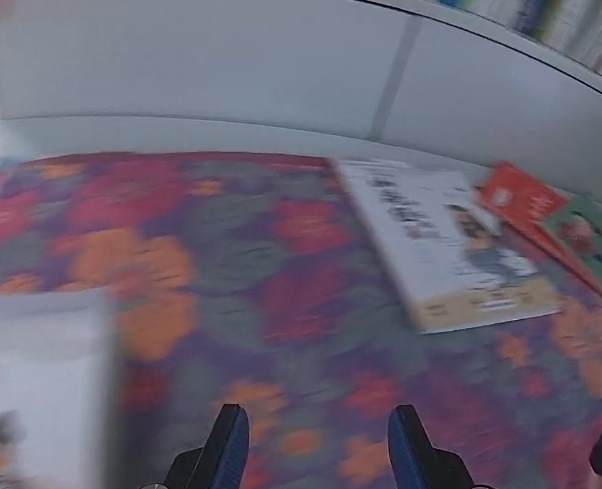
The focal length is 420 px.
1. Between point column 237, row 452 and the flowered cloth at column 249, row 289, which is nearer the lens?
Point column 237, row 452.
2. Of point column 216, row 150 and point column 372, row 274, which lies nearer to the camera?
Point column 372, row 274.
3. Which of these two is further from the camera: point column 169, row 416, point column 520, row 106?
Point column 520, row 106.
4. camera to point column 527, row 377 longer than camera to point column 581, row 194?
No.
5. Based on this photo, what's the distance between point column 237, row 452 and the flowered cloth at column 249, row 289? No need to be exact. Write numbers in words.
One hundred ninety-nine millimetres.
